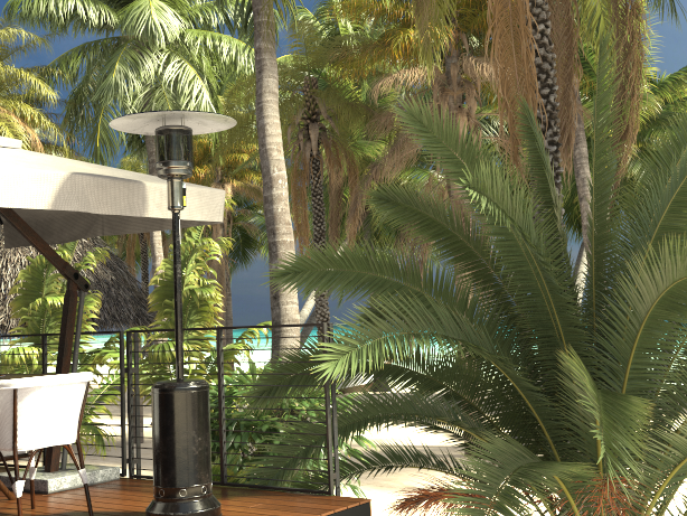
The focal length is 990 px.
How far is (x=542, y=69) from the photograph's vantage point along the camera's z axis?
969cm

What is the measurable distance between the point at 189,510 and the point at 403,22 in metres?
17.7

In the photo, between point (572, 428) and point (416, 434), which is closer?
point (572, 428)

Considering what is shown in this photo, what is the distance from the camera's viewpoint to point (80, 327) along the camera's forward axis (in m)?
6.92

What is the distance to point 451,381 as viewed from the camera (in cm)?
765

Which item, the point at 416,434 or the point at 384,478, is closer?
the point at 384,478

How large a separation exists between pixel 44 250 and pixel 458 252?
3239 millimetres

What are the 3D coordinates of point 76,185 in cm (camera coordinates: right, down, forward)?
(-148, -40, 548)

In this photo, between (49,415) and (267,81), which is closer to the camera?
(49,415)

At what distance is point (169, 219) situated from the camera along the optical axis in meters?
6.77

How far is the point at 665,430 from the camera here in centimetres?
691

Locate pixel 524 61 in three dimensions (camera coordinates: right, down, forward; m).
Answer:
(1.65, -1.80, 8.95)

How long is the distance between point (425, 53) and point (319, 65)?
11615mm

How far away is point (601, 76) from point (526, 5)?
220 cm

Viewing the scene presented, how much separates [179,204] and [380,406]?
2172mm

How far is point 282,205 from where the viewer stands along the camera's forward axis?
14.0 m

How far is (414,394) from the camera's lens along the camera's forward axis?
274 inches

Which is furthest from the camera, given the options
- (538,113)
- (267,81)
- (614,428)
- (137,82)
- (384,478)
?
(137,82)

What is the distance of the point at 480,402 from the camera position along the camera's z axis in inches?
299

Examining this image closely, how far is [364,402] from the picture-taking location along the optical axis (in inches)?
266

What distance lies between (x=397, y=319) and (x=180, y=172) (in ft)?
5.58

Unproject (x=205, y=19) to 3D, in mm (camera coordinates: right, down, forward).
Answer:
(-4398, -7586, 31197)

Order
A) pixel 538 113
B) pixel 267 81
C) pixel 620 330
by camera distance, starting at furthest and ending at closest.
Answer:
pixel 267 81 > pixel 538 113 > pixel 620 330
